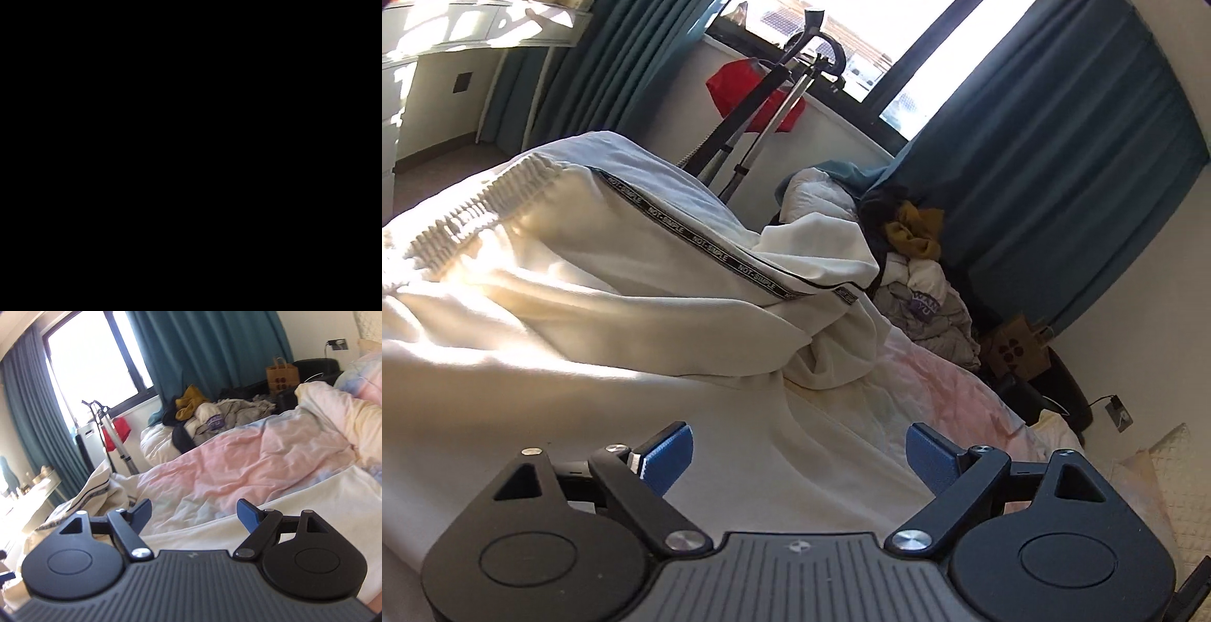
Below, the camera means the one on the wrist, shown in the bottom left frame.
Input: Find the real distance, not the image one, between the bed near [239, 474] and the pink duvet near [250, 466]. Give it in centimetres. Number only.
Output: 3.4
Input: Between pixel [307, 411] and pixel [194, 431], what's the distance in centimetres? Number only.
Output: 70.8
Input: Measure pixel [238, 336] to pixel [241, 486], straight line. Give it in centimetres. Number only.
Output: 153.7
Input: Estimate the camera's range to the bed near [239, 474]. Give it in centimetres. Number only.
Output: 41.9
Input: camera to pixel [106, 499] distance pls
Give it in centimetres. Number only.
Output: 41.3
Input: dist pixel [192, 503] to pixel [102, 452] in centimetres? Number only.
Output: 98.9
